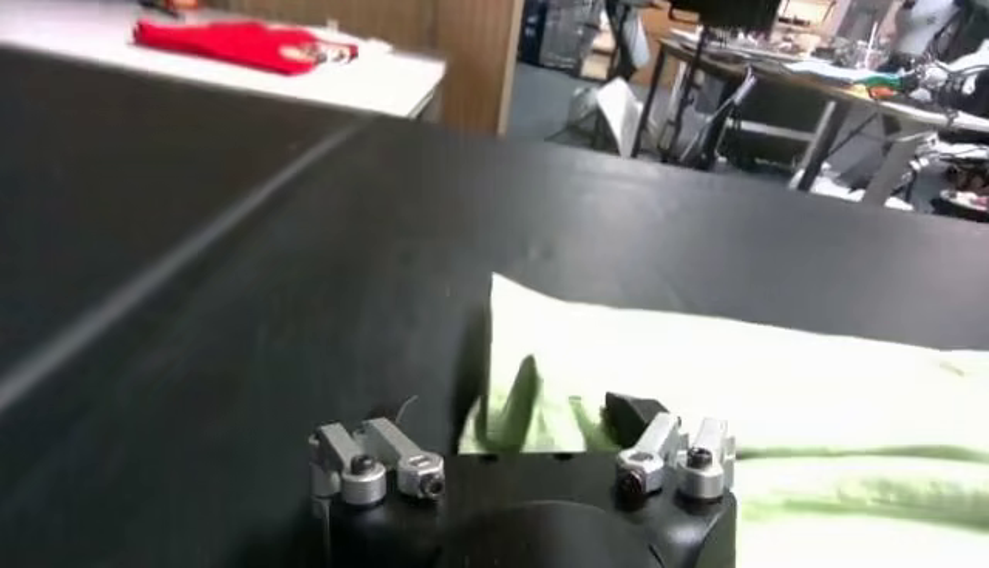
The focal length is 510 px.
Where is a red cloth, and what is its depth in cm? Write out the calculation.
Pixel: (249, 43)
Opposite edges: (136, 26), (302, 53)
Apparent size = √((302 − 136)² + (53 − 26)²) = 168 px
Real size ≈ 22.9 cm
Distance = focal length × real size ÷ apparent size = 510 × 22.9 ÷ 168 = 69.5 cm
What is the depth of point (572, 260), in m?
0.37
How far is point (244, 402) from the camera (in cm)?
21.7
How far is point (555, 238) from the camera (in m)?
0.40
